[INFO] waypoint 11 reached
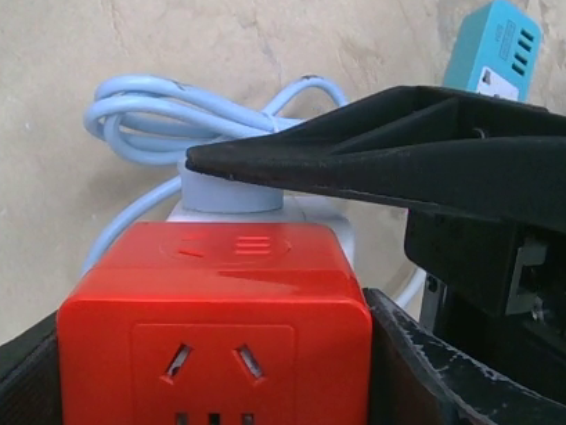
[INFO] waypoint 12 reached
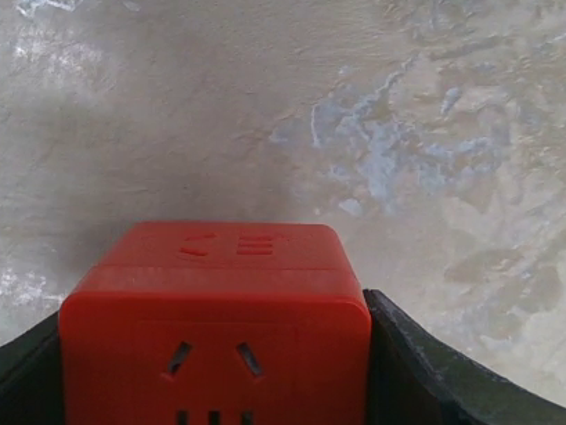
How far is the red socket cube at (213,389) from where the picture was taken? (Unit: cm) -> 11.0
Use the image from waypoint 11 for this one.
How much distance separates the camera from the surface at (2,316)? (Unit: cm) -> 28.2
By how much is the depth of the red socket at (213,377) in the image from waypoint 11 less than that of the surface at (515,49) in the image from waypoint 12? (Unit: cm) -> 8.1
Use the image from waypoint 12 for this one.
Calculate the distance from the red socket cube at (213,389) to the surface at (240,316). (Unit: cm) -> 1.5
